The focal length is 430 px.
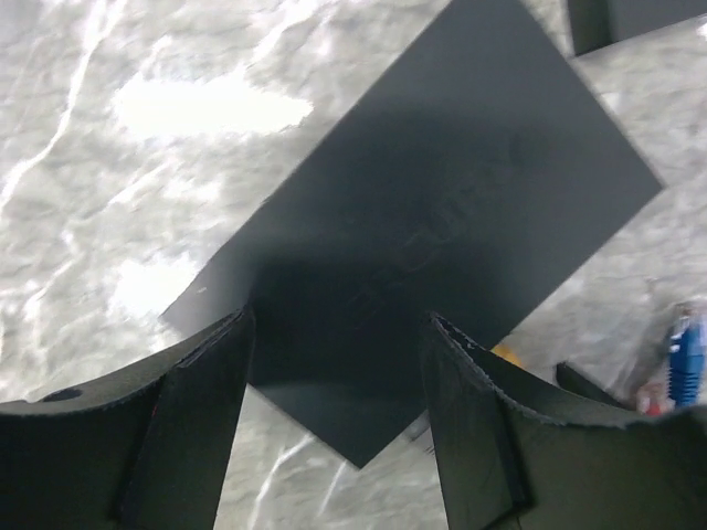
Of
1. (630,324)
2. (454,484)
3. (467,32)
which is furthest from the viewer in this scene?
(630,324)

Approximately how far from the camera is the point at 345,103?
0.16 metres

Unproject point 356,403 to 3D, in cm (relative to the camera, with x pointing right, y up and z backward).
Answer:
(0.2, -5.2, -16.7)

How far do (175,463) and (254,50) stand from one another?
0.443ft

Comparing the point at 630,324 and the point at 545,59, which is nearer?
the point at 545,59

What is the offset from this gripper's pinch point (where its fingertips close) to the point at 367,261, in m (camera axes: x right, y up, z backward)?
(0.011, 0.020, -0.003)

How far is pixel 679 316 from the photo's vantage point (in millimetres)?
196

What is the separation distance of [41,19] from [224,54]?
61 millimetres

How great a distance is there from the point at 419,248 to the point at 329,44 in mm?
80

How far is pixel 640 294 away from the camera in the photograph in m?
0.19

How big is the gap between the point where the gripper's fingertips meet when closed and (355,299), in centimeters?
1.1

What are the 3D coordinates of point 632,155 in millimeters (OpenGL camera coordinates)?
(98, 39, -149)

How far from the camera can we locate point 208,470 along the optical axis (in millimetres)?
107

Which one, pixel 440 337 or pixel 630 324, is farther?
pixel 630 324

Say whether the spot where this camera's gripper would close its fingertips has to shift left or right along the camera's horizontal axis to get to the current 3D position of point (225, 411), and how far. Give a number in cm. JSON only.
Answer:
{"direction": "left", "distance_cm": 2.9}

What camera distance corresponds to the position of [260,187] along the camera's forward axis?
16.6 cm

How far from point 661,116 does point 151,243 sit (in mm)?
209

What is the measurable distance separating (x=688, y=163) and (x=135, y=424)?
0.713 feet

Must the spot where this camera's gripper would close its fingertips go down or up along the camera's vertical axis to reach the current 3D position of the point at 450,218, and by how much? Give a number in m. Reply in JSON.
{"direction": "up", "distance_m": 0.035}

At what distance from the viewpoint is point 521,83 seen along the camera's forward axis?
0.460 feet

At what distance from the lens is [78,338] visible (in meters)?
0.18

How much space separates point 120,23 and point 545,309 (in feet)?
0.65

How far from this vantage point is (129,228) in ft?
0.55

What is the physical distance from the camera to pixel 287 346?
0.16 m

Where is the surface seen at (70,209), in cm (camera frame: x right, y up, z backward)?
(-10.7, 2.2, -16.2)

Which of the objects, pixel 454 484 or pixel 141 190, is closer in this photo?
pixel 454 484

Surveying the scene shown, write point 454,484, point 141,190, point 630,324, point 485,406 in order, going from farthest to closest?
point 630,324 → point 141,190 → point 454,484 → point 485,406
